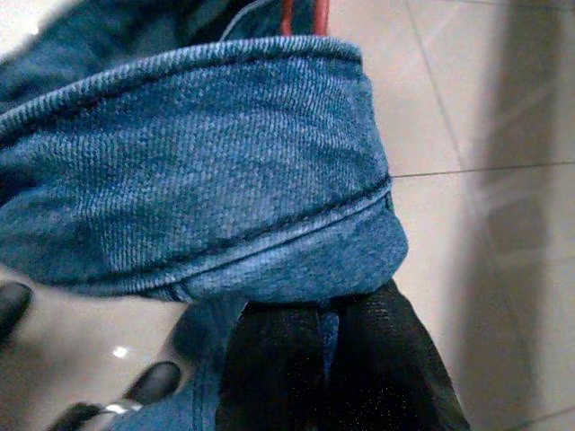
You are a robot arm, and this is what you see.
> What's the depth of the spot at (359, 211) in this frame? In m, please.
0.062 meters
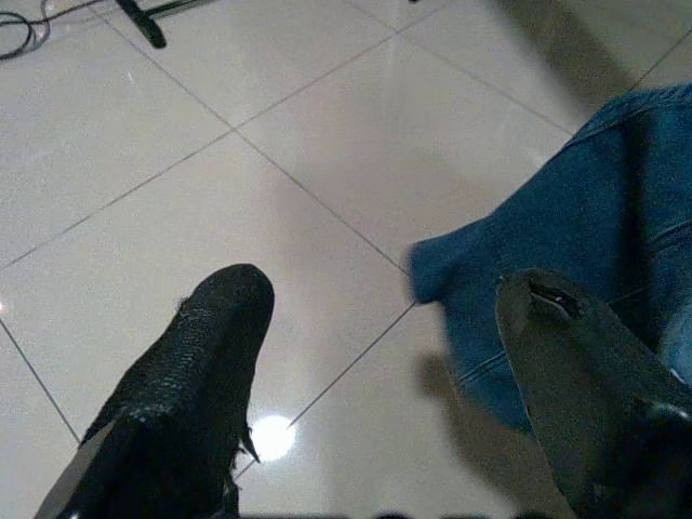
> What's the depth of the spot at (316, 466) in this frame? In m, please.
0.616 meters
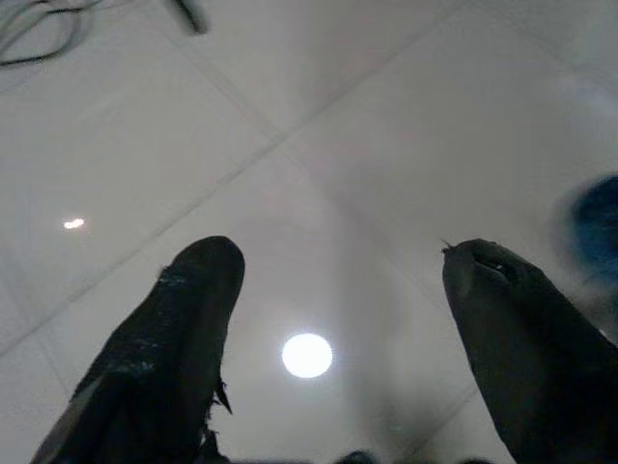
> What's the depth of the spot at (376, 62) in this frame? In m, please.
0.831 meters
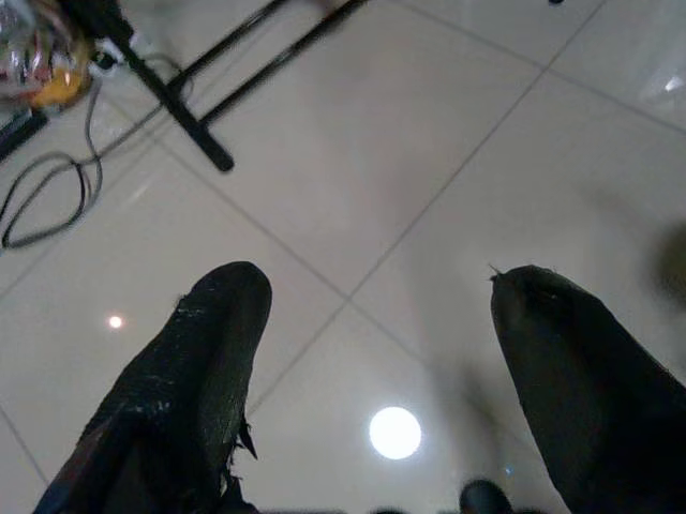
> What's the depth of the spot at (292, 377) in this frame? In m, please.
0.658 meters
